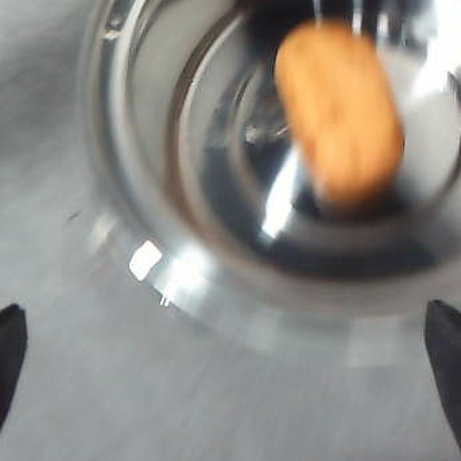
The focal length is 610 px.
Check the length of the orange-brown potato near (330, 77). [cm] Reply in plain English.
About 9.5 cm.
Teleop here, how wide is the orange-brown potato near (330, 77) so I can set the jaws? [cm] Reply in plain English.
I'd say 5.0 cm.
